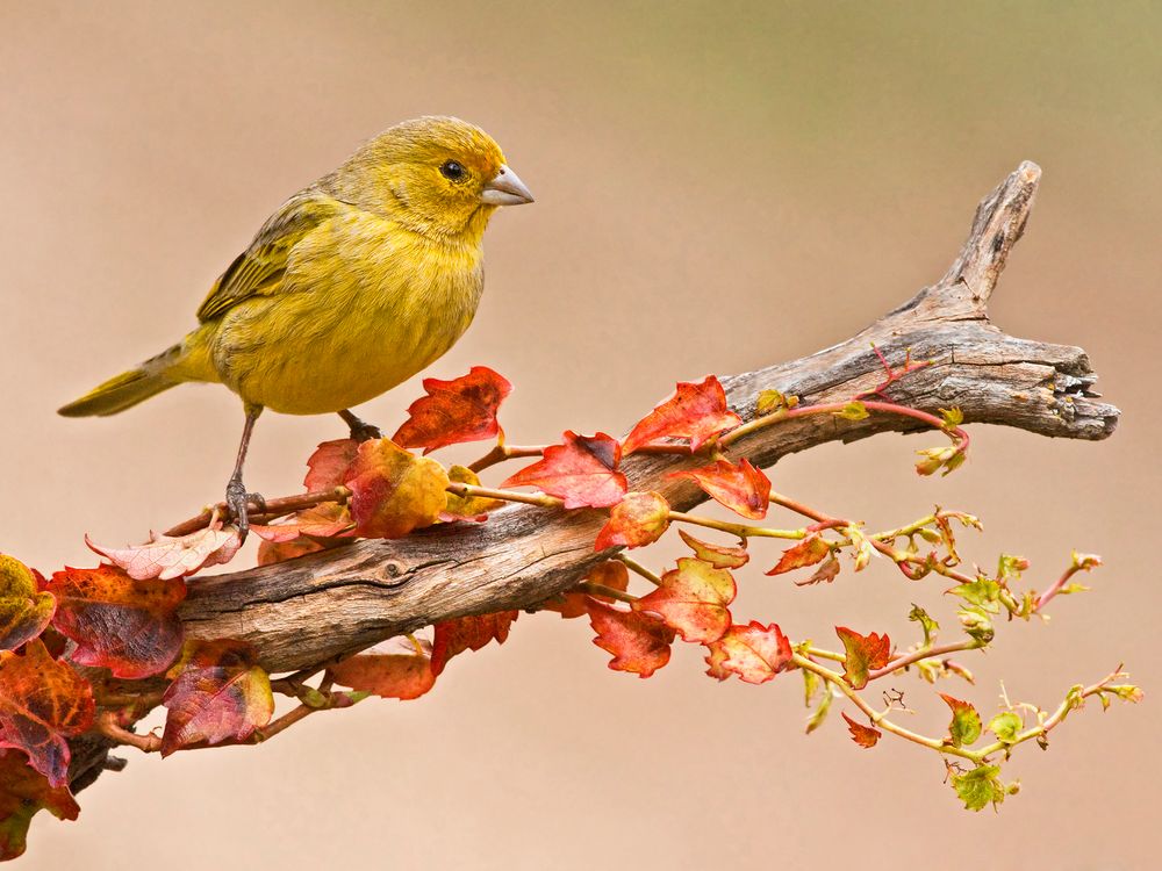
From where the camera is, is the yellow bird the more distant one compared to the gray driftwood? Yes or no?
yes
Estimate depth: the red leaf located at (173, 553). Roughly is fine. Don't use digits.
forty-two centimetres
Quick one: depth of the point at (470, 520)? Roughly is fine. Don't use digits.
forty-five centimetres
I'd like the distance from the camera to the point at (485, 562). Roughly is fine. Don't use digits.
forty-four centimetres
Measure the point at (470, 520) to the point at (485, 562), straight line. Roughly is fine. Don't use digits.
one centimetre
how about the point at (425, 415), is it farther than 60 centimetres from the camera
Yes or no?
no
